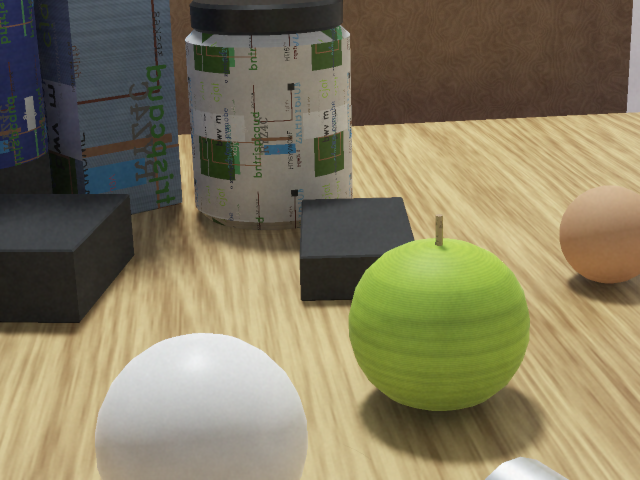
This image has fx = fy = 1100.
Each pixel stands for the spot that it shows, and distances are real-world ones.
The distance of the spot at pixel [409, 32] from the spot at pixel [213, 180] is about 39.1 centimetres.
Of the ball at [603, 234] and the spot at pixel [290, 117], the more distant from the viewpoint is the spot at pixel [290, 117].
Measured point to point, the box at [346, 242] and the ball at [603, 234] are 11.0 centimetres apart.
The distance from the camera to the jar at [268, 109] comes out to 55.1 centimetres.
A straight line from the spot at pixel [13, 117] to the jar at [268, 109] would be 12.7 centimetres long.
